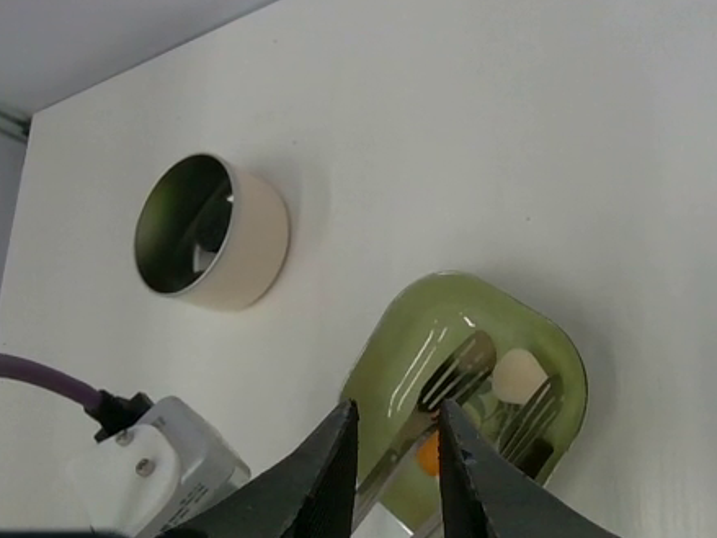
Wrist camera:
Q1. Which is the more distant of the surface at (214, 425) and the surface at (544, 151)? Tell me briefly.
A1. That would be the surface at (214, 425).

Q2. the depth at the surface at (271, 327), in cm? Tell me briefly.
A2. 50.7 centimeters.

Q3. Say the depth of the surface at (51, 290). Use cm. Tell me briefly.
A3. It's about 72.0 centimeters away.

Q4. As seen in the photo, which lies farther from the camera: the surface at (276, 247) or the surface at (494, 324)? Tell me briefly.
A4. The surface at (276, 247), it's more distant.

